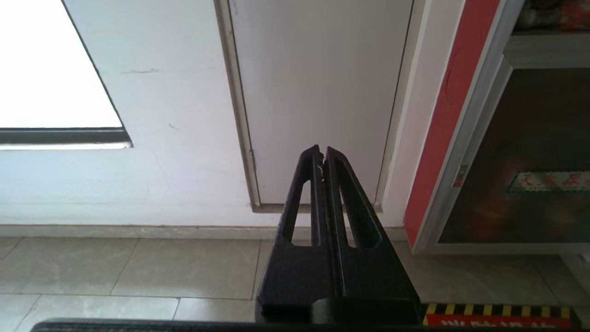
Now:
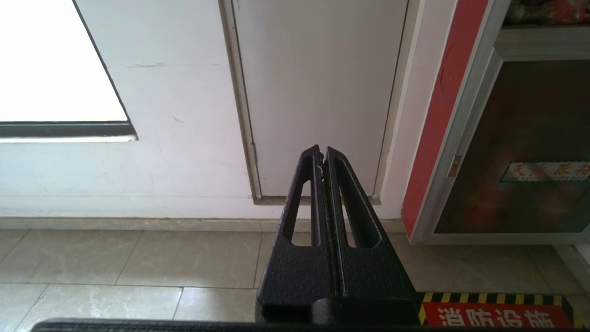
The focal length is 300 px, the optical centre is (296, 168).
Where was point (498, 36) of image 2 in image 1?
[508, 42]
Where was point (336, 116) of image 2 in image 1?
[337, 123]
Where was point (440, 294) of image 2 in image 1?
[444, 305]
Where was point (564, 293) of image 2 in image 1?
[572, 304]
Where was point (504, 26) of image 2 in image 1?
[514, 33]
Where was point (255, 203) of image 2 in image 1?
[254, 210]
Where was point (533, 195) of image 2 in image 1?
[541, 205]
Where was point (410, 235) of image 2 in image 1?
[413, 244]
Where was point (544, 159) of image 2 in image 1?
[553, 168]
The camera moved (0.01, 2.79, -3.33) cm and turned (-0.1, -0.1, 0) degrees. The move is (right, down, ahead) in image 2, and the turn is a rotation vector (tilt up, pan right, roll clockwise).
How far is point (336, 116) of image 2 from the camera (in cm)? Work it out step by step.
Match in image 1: (337, 123)
Lens distortion: small
Without the rotation = (337, 123) rotated by (0.1, 0.1, 0) degrees = (338, 122)
Parallax in y = 122 - 116 = 6 px, too small to triangulate
Estimated depth ≈ 107.3 cm
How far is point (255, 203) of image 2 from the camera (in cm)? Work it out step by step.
Match in image 1: (254, 210)
Lens distortion: small
Without the rotation = (254, 210) rotated by (0.1, 0.1, 0) degrees = (255, 209)
Parallax in y = 209 - 203 = 6 px, too small to triangulate
Estimated depth ≈ 133.2 cm
